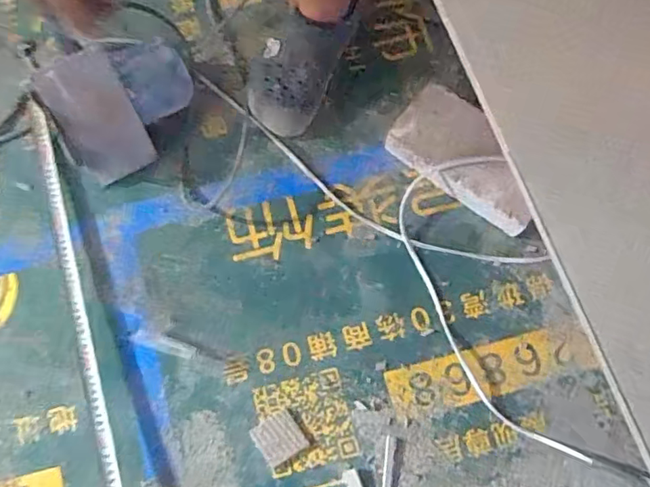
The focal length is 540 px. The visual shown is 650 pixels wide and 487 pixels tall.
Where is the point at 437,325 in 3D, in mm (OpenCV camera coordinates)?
(149, 110, 718)

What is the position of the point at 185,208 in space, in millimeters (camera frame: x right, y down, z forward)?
(-196, -48, 750)

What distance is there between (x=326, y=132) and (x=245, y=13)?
221 millimetres

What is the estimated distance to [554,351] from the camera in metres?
0.718

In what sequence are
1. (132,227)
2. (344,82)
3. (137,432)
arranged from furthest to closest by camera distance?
(344,82), (132,227), (137,432)

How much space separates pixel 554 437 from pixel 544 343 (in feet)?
0.392

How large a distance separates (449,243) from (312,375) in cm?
26.2

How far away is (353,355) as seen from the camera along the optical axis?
705 mm

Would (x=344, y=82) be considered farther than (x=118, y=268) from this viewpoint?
Yes

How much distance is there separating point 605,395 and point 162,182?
66.0cm

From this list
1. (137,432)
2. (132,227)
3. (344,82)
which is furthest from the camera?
(344,82)

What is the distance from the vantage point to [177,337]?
691mm

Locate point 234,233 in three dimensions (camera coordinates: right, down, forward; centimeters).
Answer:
(-12.6, -1.4, 74.6)

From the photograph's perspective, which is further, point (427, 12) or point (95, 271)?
point (427, 12)

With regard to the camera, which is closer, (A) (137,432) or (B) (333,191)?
(A) (137,432)

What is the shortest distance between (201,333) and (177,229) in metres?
0.151

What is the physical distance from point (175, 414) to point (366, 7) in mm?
656

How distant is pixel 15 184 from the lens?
2.431 ft

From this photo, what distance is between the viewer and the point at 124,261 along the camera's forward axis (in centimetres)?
71.8

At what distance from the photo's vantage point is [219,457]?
66.3 centimetres

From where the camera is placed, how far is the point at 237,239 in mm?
744

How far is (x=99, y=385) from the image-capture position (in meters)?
0.653

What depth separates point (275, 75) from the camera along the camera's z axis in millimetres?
764
